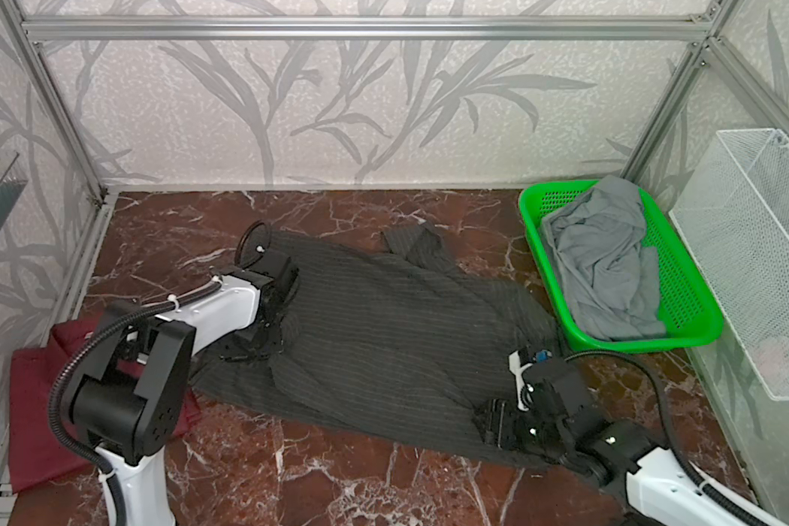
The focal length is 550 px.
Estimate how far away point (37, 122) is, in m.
1.060
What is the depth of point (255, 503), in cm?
83.0
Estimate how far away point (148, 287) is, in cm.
108.4
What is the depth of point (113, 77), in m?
1.067
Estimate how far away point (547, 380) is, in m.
0.671
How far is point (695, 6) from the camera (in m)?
0.961
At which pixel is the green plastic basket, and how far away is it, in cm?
(692, 313), 97.1 cm
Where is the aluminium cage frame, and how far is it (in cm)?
(34, 32), 96.4 cm
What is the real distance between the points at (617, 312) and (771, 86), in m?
0.431
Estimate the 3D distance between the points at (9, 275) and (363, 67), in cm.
74.5
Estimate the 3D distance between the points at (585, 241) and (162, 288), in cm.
84.6
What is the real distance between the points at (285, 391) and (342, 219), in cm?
42.6
